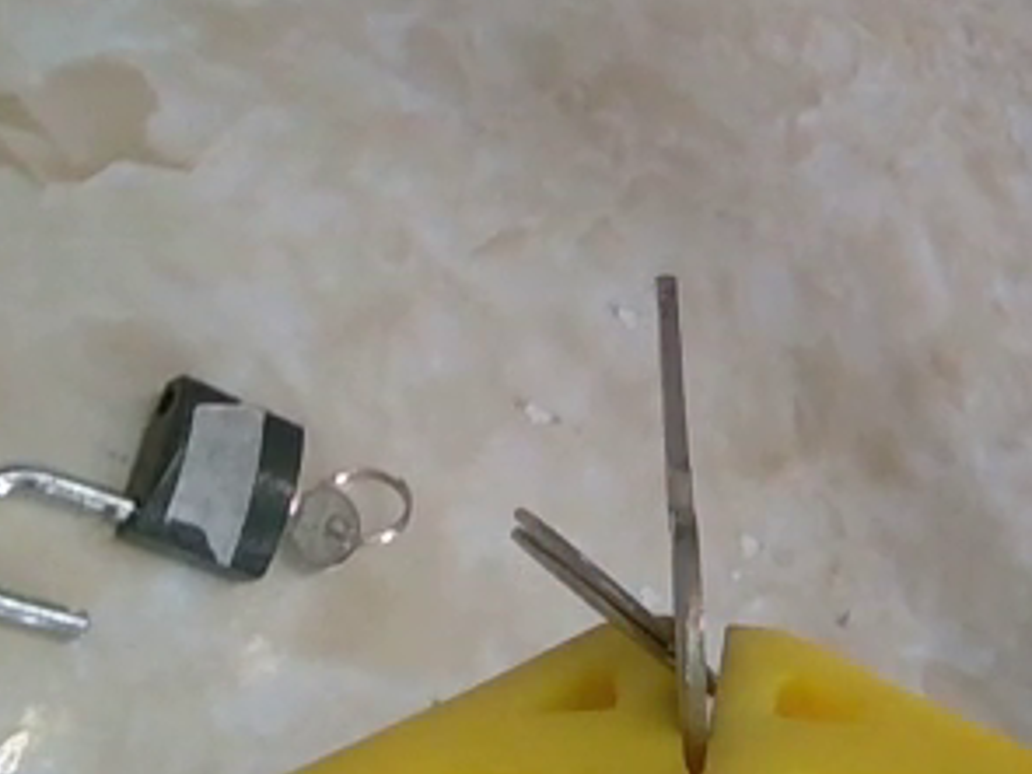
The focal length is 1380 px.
Q1. From this vantage point, how far off is the dark padlock @ <215, 460>?
A1. About 10 inches.

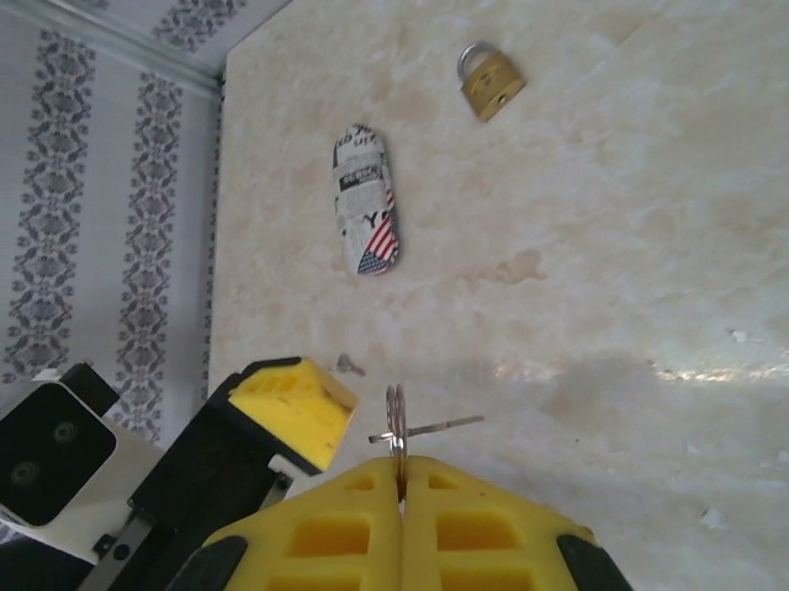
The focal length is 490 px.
Q2. From this vantage point, how far off is the brass padlock @ <491, 85>?
A2. About 17 inches.

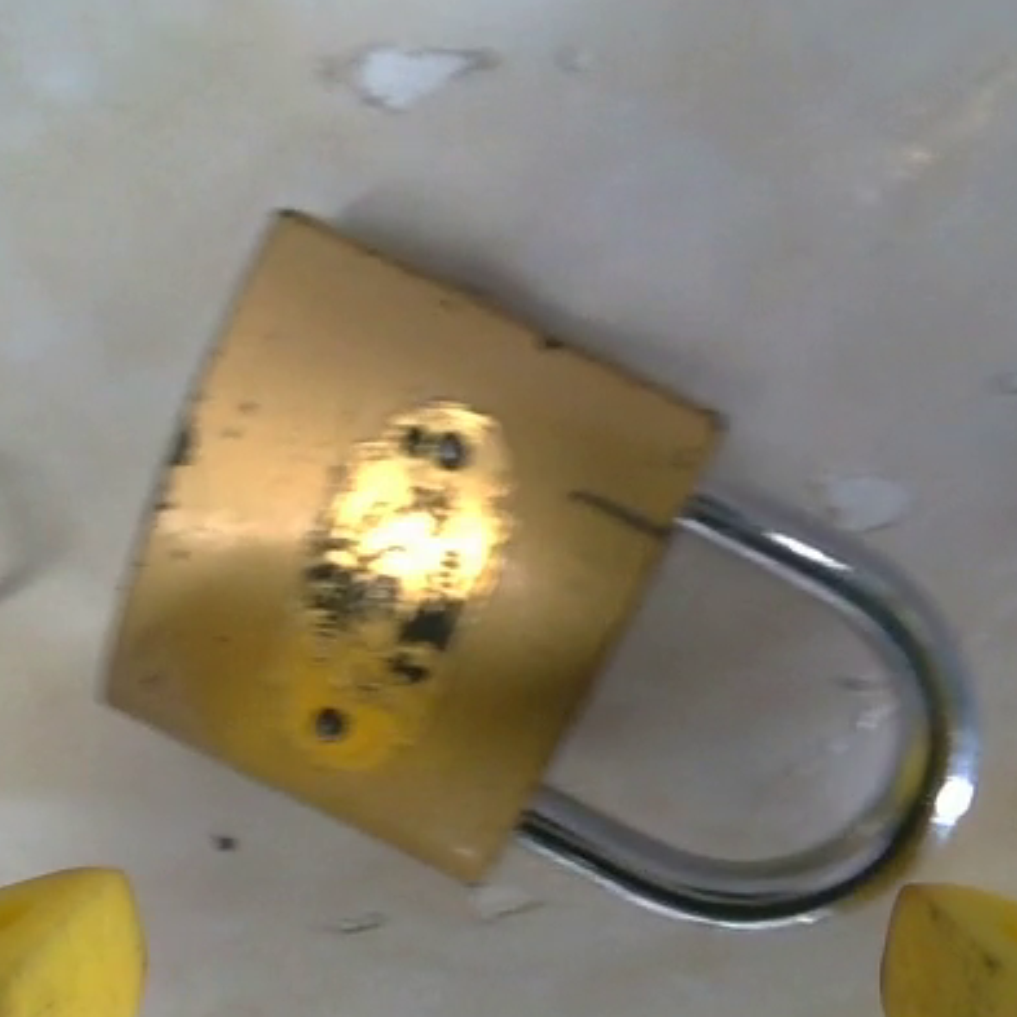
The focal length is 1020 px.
Q3. From this vantage point, how far off is the brass padlock @ <423, 503>?
A3. About 3 inches.

